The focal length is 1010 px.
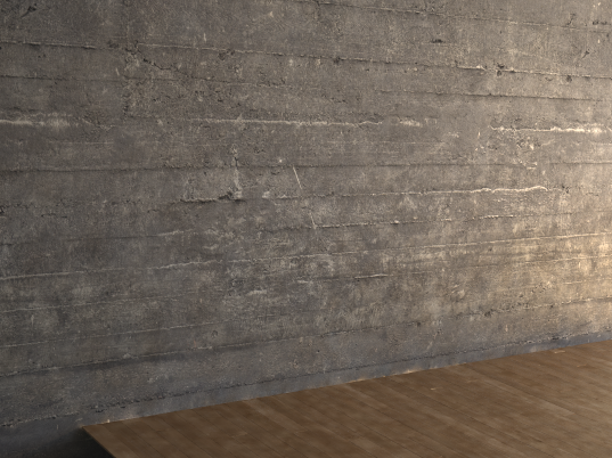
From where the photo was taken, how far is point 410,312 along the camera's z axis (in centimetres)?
485

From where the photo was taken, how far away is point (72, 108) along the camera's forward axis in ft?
12.3

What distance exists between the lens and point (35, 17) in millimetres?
3594

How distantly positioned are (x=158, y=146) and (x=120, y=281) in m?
0.55

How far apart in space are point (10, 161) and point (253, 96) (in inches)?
40.9

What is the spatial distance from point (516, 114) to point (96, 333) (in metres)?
2.37

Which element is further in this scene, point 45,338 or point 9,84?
point 45,338

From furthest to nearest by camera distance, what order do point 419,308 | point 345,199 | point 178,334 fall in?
point 419,308
point 345,199
point 178,334

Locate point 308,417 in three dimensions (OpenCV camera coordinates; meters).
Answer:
(0.01, 0.76, 4.24)

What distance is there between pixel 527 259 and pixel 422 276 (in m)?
0.71

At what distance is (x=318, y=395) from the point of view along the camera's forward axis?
14.8 ft

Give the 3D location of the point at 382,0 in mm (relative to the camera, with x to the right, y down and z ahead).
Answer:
(345, -1026, 4444)

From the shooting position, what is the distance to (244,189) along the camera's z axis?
4219mm

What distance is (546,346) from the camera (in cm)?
543

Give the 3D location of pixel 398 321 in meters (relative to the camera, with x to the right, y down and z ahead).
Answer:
(0.43, 0.43, 4.82)

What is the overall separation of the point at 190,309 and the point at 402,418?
99cm

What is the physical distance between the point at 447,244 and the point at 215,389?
1.35 metres

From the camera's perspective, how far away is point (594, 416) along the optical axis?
446 cm

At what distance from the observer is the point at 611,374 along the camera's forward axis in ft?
16.7

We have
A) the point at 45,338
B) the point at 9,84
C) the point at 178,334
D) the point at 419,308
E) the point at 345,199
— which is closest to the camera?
the point at 9,84

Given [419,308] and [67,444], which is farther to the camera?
[419,308]

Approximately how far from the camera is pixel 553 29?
16.7 feet

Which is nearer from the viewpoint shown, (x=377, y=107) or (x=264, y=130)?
(x=264, y=130)
